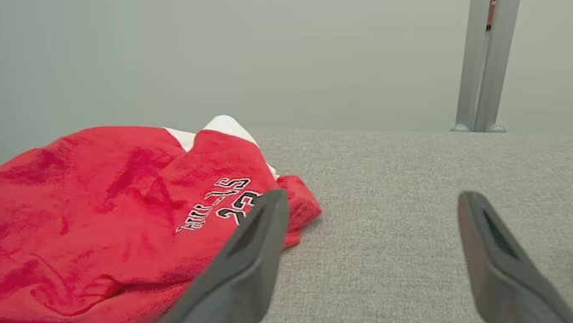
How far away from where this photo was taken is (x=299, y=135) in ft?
1.472

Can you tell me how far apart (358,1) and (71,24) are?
0.494 metres

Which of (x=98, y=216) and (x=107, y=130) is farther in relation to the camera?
(x=107, y=130)

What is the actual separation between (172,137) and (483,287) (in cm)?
35.0

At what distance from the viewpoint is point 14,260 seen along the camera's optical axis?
0.845 ft

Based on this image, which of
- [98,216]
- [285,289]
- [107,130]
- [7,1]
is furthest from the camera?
[7,1]

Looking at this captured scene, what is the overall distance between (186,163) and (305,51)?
1.465 feet

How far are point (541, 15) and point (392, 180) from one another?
0.494 metres

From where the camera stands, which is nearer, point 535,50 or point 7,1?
point 535,50

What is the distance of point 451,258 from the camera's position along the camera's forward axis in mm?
250

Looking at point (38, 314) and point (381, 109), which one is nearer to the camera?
point (38, 314)

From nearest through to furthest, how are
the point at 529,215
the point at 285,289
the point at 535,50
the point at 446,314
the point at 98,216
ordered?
the point at 446,314 < the point at 285,289 < the point at 529,215 < the point at 98,216 < the point at 535,50

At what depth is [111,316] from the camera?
222mm

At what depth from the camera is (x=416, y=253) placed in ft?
0.848

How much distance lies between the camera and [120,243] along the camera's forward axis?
10.76 inches

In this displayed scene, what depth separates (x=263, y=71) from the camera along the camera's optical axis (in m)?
0.754

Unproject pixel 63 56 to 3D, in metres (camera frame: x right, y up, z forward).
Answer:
(-0.392, 0.187, 0.812)

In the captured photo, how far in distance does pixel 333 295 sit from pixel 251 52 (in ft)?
1.888

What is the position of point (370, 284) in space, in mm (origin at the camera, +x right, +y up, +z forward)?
(50, -75, 242)

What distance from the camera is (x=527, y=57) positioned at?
0.651m

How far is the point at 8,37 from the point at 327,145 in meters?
0.692

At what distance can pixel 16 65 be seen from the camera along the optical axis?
839 mm

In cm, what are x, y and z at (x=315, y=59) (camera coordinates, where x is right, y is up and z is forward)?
(5.2, 17.7, 72.6)
